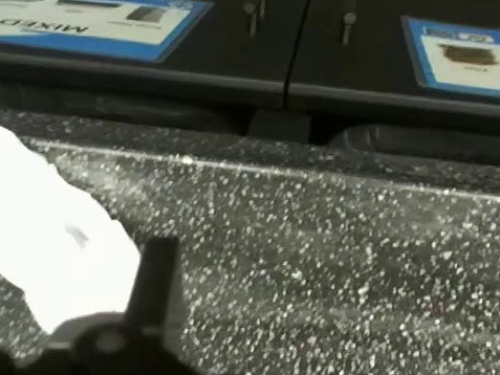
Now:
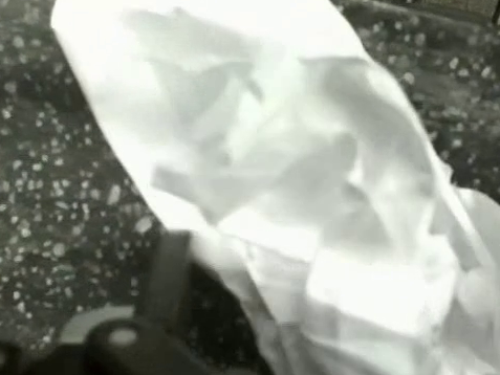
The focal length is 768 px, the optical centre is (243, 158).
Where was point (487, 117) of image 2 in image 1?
[122, 187]
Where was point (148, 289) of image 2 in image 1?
on the gripper
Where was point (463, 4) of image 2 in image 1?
out of view
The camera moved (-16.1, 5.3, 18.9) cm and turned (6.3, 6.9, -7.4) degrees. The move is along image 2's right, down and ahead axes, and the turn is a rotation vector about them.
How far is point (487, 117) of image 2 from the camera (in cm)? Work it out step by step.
In image 1: (122, 187)
Lens distortion: small
With the camera's turn undone = (122, 187) rotated by (-6.3, -6.9, 7.4) degrees = (15, 251)
Shift in x = 15 - 487 = -472 px
Pixels from centre = 15 - 243 = -228 px
Depth = (focal length * move right - pixels from centre * move ahead) / shift = (768 * (-16.1) - (-228) * 18.9) / (-472) = (-12364.8 - (-4309.2)) / (-472) = -8055.6 / (-472) = 17.1 cm
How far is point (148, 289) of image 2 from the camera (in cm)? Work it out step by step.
In image 1: it moves with the camera, so can't triangulate
Depth by eye ≈ 13.3 cm
